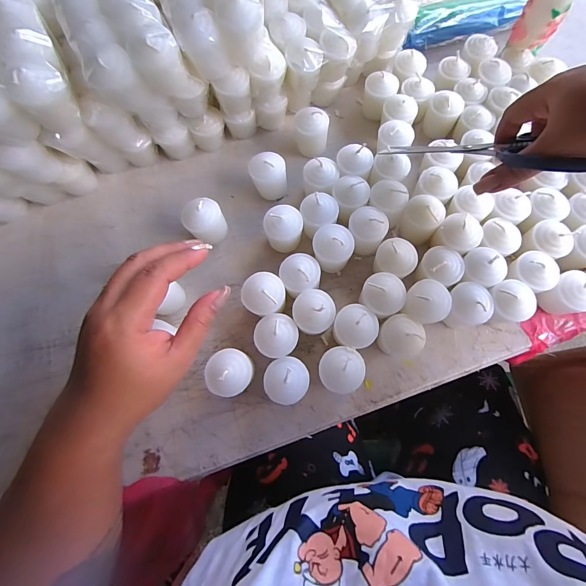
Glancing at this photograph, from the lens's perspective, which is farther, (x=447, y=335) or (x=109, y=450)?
(x=447, y=335)

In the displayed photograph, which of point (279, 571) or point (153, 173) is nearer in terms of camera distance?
point (279, 571)

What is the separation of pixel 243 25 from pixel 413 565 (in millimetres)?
392

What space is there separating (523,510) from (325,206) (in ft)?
0.891

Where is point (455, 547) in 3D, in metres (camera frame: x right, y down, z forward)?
(0.101, 0.154, 0.207)

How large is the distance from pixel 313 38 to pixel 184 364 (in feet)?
1.115

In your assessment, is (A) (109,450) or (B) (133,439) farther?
(B) (133,439)

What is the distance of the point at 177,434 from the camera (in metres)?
0.312

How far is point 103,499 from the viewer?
0.812 ft

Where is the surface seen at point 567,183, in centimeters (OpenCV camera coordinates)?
(28.3, -11.4, 30.7)

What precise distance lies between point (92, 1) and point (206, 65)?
101 mm

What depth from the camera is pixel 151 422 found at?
0.316m

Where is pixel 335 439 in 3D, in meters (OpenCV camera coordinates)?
(0.061, 0.198, 0.461)

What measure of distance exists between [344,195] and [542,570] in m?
0.293

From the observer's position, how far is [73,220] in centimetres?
37.0

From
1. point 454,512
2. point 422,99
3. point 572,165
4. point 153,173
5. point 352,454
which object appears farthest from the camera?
point 352,454

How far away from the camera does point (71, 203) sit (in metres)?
0.379

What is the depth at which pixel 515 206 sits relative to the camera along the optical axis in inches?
11.91

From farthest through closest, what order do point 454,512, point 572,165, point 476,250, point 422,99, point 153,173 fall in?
point 153,173 > point 422,99 > point 476,250 > point 454,512 > point 572,165

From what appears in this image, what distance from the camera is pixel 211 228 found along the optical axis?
0.326 metres

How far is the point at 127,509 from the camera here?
0.297 meters

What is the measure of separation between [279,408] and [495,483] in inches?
11.76

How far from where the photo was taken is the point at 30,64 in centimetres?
24.6
